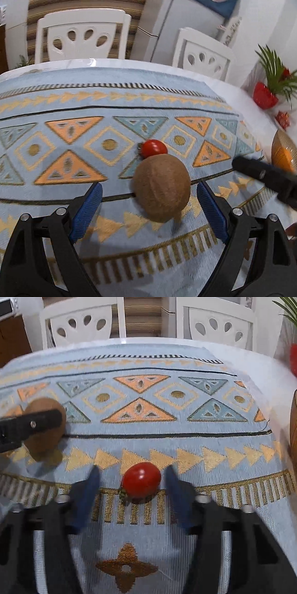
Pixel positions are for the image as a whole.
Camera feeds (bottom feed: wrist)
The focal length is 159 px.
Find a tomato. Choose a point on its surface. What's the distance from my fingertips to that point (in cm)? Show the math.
Where the fingertips would meet: at (133, 473), depth ≈ 12.9 cm
Tomato: at (141, 480), depth ≈ 11.1 cm
Forward = object depth - fingertip depth = 11.1 - 12.9 = -1.8 cm
Right of the fingertips ≈ 0.5 cm
Down from the fingertips ≈ 0.1 cm
Straight-line distance = sqrt(forward^2 + right^2 + down^2) = sqrt((-1.8)^2 + 0.5^2 + 0.1^2) = 1.9 cm
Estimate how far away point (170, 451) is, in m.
0.151
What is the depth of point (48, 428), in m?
0.128
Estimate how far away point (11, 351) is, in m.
1.084
